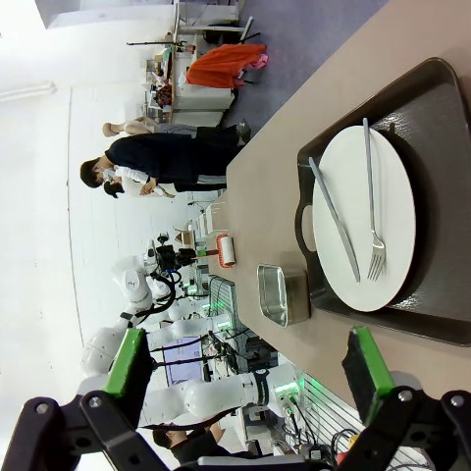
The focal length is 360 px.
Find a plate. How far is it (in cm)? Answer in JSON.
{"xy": [342, 164], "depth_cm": 51.3}
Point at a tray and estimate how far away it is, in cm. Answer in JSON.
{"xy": [418, 112], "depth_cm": 36.8}
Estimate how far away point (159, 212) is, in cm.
404.4
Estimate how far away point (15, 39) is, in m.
2.86
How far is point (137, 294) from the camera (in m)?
1.19
